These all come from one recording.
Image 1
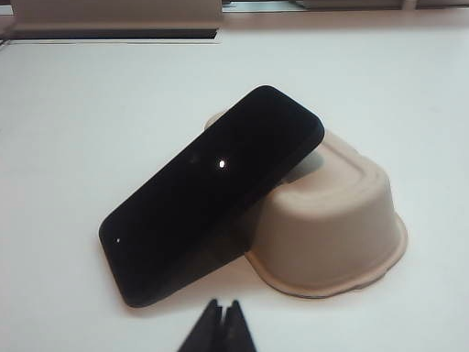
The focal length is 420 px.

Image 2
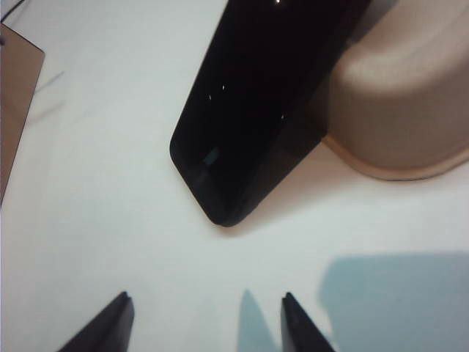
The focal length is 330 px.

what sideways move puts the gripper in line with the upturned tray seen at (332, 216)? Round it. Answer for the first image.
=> Approximately 5 centimeters right.
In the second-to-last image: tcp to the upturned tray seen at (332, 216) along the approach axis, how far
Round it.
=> 13 centimeters along the approach axis.
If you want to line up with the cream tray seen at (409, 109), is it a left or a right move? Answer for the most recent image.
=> That's right.
